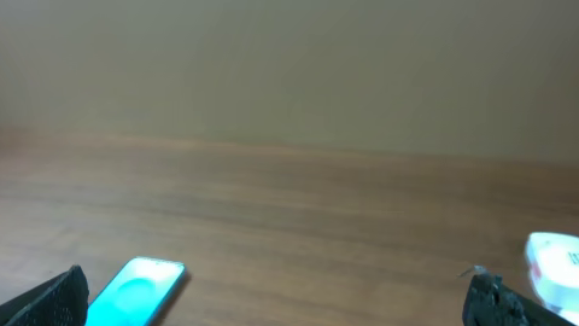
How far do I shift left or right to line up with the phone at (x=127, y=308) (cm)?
left 14.0
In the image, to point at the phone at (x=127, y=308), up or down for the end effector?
down
